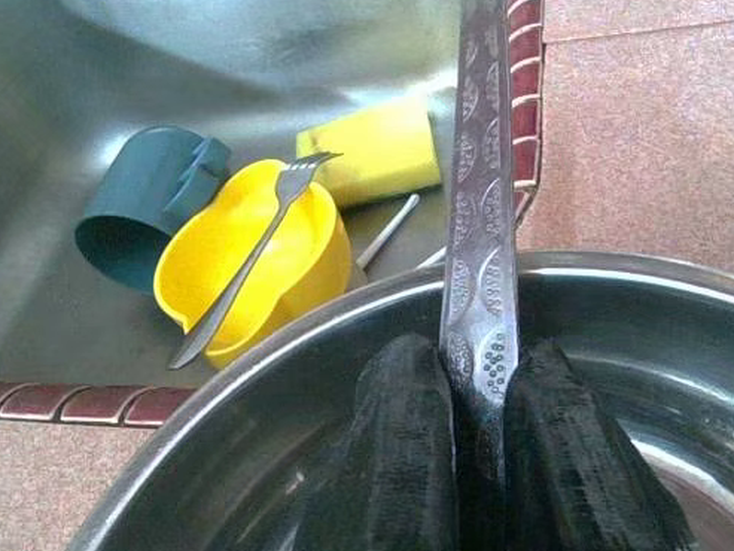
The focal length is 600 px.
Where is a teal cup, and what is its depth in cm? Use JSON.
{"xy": [139, 203], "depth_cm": 35.0}
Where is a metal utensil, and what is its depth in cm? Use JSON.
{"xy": [480, 203], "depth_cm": 10.8}
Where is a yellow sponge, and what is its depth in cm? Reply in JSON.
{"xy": [372, 145], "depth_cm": 39.9}
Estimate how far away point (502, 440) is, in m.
0.086
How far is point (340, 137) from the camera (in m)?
0.411
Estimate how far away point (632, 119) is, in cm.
17.0
